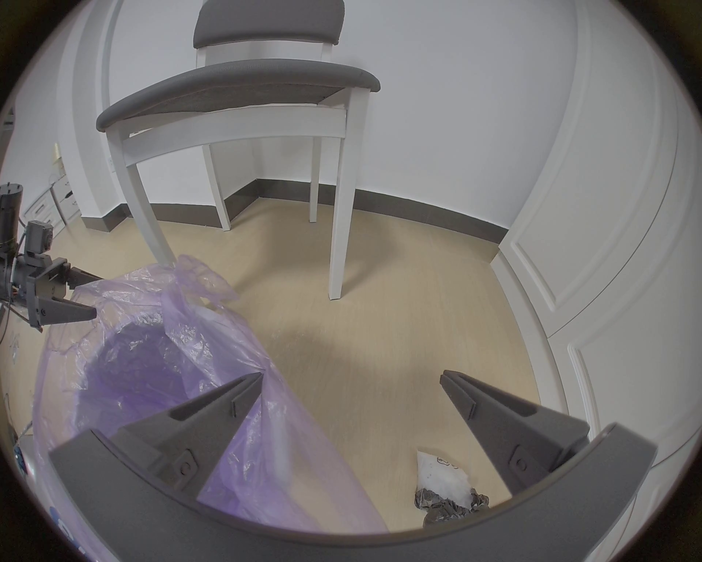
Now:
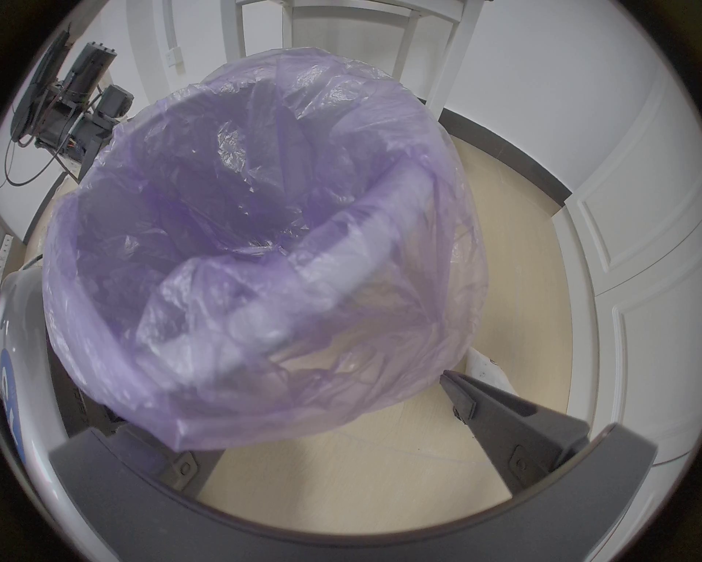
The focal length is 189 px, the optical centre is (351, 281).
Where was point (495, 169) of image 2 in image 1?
[426, 236]
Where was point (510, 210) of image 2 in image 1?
[445, 280]
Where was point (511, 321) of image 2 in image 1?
hidden
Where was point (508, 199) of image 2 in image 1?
[441, 268]
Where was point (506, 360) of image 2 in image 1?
[462, 442]
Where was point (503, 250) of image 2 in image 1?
[442, 333]
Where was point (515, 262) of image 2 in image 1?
[457, 339]
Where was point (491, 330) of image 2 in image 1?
[439, 422]
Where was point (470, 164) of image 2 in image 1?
[400, 243]
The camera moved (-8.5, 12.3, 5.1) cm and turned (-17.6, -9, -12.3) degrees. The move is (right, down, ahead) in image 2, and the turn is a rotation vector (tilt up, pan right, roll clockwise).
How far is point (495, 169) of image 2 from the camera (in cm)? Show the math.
Same point in image 1: (426, 236)
Lens distortion: too large to triangulate
Depth by eye ≈ 54.8 cm
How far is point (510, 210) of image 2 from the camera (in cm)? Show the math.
Same point in image 1: (445, 280)
Lens distortion: too large to triangulate
Depth by eye ≈ 44.9 cm
